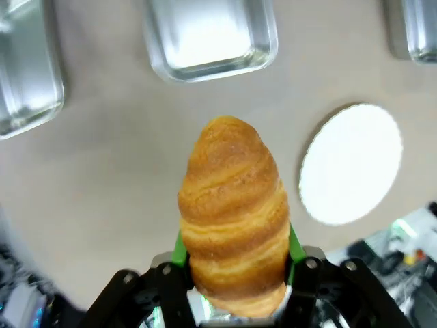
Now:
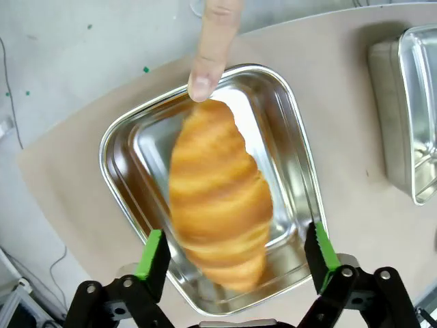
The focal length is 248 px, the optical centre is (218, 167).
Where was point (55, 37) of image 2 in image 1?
out of view
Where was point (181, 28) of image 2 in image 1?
out of view
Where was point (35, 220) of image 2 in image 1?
out of view
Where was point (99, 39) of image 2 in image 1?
out of view
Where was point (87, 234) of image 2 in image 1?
out of view
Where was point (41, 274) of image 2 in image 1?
out of view
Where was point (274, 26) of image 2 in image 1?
out of view
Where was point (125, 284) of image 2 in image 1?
on the gripper
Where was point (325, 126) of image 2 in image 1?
[100, 13]
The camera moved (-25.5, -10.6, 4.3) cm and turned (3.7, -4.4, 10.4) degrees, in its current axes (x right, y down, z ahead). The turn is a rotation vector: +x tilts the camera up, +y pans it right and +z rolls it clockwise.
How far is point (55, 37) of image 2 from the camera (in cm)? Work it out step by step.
In image 1: out of view, so can't triangulate
Depth ≈ 85.2 cm
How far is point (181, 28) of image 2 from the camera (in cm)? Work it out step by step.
In image 1: out of view, so can't triangulate
Depth ≈ 88.7 cm
